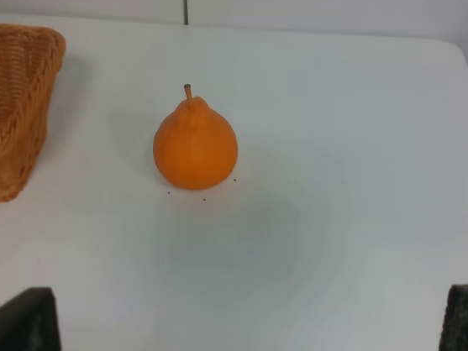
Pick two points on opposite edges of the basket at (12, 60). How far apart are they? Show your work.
Real span ≈ 17.5 cm
Edges: (15, 25), (15, 197)
Span in pixels = 197 − 25 = 172 px
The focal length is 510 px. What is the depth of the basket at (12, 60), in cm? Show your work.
Distance from the camera = focal length × real span ÷ span in pixels = 510 × 17.5 ÷ 172 = 51.9 cm
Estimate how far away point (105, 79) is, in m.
0.62
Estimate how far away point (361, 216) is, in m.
0.48
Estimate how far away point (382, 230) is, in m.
0.47
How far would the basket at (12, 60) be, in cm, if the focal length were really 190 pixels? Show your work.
Distance from the camera = focal length × real span ÷ span in pixels = 190 × 17.5 ÷ 172 = 19.3 cm
